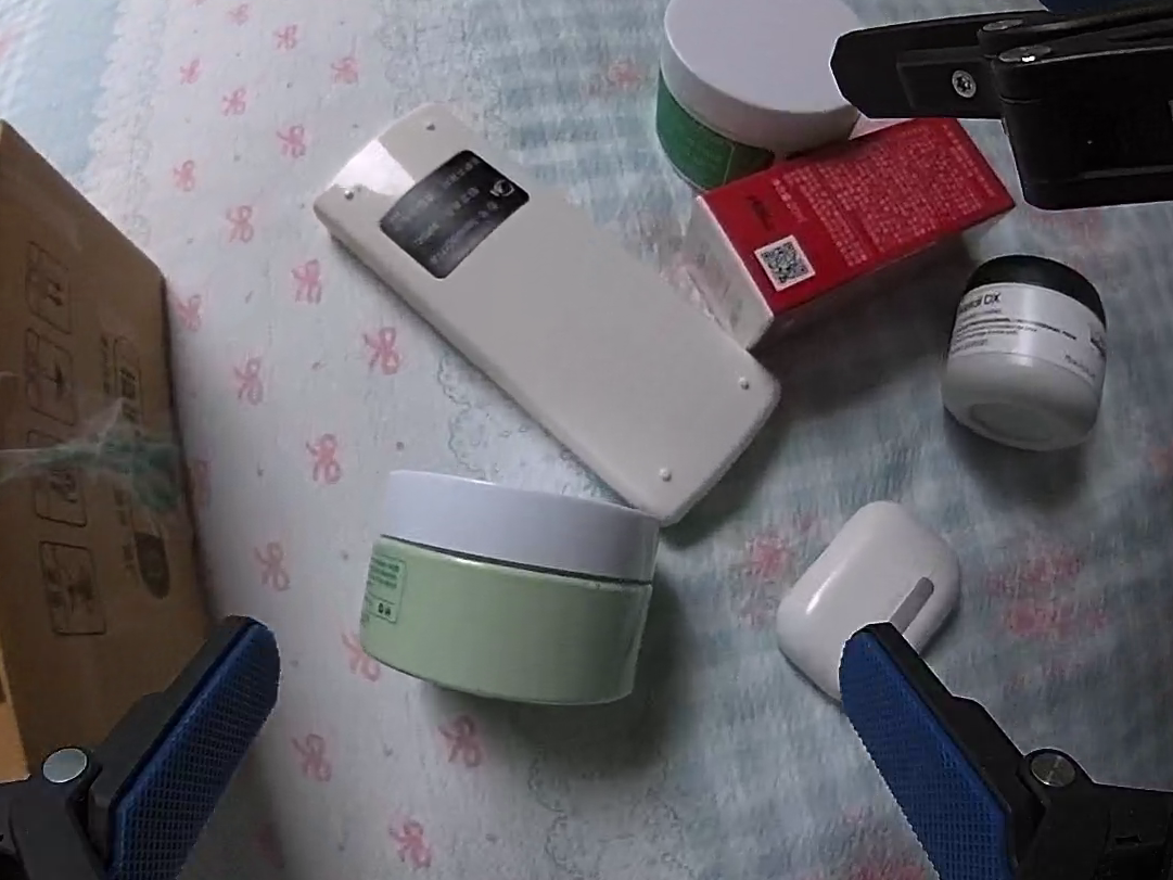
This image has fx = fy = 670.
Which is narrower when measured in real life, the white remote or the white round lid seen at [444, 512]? The white round lid.
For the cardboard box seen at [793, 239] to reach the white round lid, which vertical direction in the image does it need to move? Down.
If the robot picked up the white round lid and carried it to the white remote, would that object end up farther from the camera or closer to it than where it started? Farther.
